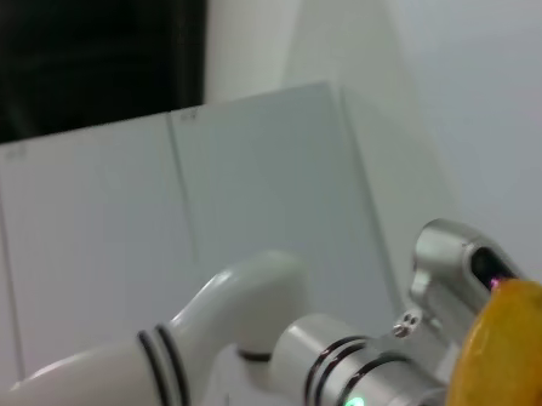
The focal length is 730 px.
### For my depth test, please say which of the spot at (40, 331) and the spot at (520, 251) is the farther object. Answer in a sentence.
Of the spot at (40, 331) and the spot at (520, 251), the one farther from the camera is the spot at (40, 331).

### Is the spot at (78, 222) at a shallower depth than the spot at (391, 6)? Answer yes or no.
no

### Need to know how much deeper the spot at (262, 204) is than the spot at (508, 242). Use m. Round it. Answer in a sentence.
The depth offset of the spot at (262, 204) relative to the spot at (508, 242) is 0.6m.

### Give the 3D distance separating the spot at (262, 204) and the spot at (391, 6). Use m. Round it. Answer in a sentence.
The distance from the spot at (262, 204) to the spot at (391, 6) is 0.6m.

### what is distance between the spot at (78, 222) and the spot at (394, 167)
Use m. Round it. Answer in a sentence.
The 3D distance between the spot at (78, 222) and the spot at (394, 167) comes to 0.7m.

### Say the depth of the spot at (394, 167). Use m. Round it. Answer in a sentence.
The spot at (394, 167) has a depth from the camera of 1.2m.

